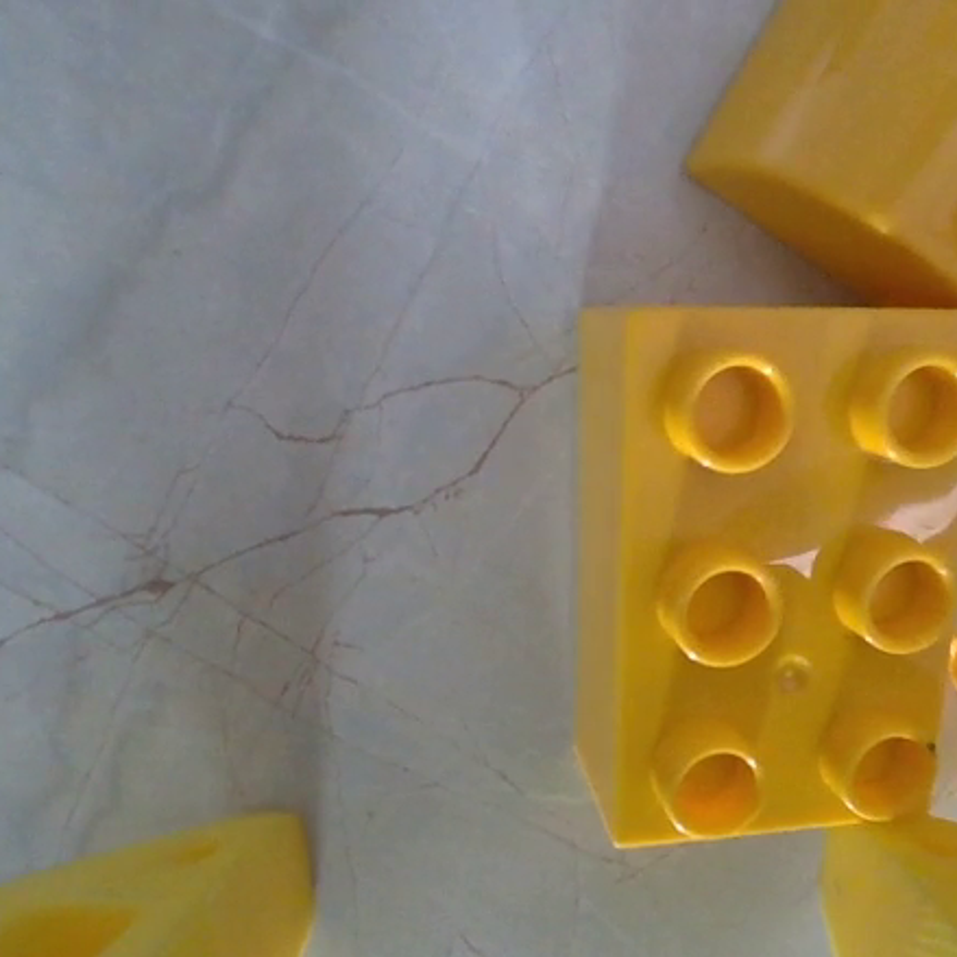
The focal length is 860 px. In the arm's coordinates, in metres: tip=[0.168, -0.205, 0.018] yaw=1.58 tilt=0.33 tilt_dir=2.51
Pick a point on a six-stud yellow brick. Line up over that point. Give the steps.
Six-stud yellow brick: pixel (777, 583)
Going straight down, the gripper lands at: (556, 827)
Gap right in the picture ≈ 0.013 m
Gap up in the picture ≈ 0.034 m
Picture right, in the arm's axes = (cos(yaw), sin(yaw)) = (cos(1.58), sin(1.58)) = (-0.009, 1.000)
Picture up, in the arm's axes = (-sin(yaw), cos(yaw)) = (-1.000, -0.009)
Move = gap right × picture right + gap up × picture up = 0.013 × (-0.009, 1.000) + 0.034 × (-1.000, -0.009) = (-0.034, 0.013) m
New position = tip + move = (0.168, -0.205) + (-0.034, 0.013) = (0.134, -0.192) m
Distance to move = √((-0.034)² + 0.013²) = 0.036 m
Lined up already (within 0.02 m)? 0.036 ≥ 0.02, so no
